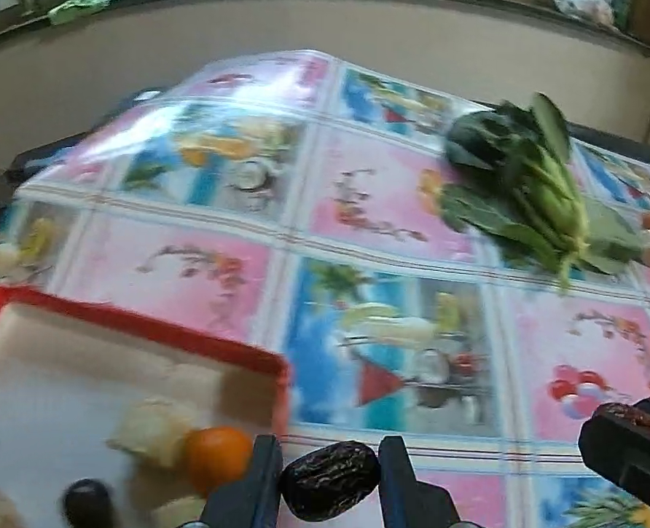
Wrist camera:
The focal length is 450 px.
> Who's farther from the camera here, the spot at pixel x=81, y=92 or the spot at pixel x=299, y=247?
The spot at pixel x=81, y=92
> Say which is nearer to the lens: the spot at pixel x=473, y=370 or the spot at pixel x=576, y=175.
The spot at pixel x=473, y=370
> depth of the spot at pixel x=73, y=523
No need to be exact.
14 cm
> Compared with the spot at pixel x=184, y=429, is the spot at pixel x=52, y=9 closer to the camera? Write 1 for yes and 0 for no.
0
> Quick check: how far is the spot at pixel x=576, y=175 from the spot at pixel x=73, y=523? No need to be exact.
50 cm
